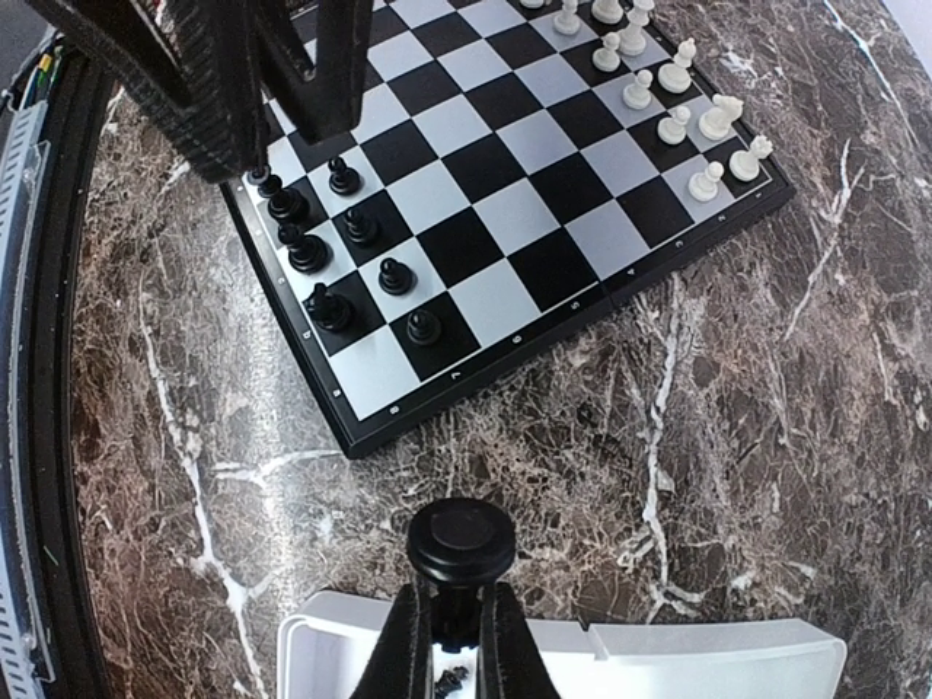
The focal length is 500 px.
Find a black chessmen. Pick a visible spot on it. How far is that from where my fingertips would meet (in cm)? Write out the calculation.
Where the fingertips would meet: pixel (454, 603), depth ≈ 9.4 cm
Black chessmen: pixel (328, 309), depth ≈ 22.2 cm
Forward = object depth − fingertip depth = 22.2 − 9.4 = 12.8 cm
Right of the fingertips ≈ -5.7 cm
Down from the fingertips ≈ -7.1 cm
Total distance = √(forward² + right² + down²) = √(12.8² + (-5.7)² + (-7.1)²) = 15.7 cm
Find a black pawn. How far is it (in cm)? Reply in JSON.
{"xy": [344, 178], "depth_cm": 23.6}
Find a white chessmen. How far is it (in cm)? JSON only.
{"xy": [674, 79], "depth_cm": 23.5}
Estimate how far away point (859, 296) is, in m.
0.233
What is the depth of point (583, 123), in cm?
24.1
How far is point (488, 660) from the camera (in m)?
0.066
